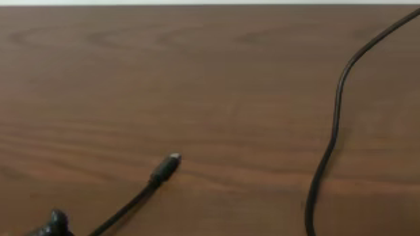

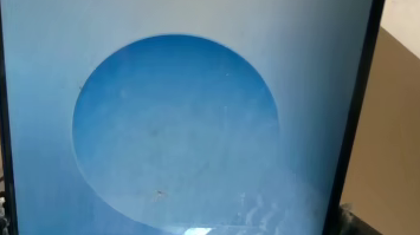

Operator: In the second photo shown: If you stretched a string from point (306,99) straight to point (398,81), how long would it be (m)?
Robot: 0.873
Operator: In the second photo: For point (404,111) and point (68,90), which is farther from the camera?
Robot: point (404,111)
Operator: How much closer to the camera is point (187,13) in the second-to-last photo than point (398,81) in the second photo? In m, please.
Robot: 0.247
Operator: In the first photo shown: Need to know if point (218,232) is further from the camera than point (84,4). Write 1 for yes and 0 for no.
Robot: 0
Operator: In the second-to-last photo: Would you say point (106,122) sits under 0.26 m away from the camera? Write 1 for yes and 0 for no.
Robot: 0
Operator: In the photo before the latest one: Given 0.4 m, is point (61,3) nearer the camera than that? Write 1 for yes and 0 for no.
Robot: 0
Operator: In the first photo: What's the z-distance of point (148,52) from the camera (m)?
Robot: 0.532
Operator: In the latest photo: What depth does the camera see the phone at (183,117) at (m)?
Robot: 0.076
